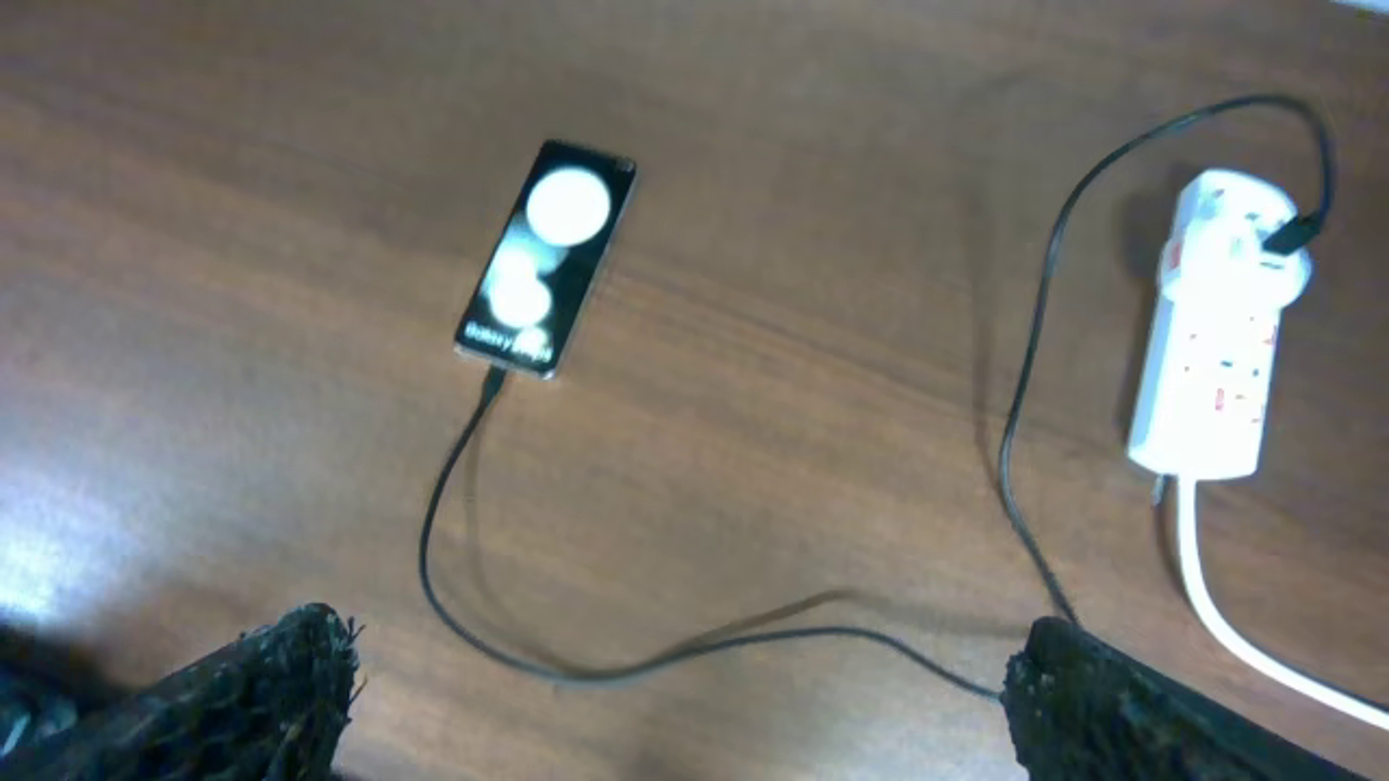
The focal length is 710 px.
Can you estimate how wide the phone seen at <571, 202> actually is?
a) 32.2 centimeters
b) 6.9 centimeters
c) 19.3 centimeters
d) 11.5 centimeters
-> b
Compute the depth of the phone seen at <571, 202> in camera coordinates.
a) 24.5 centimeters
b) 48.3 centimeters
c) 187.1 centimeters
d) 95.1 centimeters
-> b
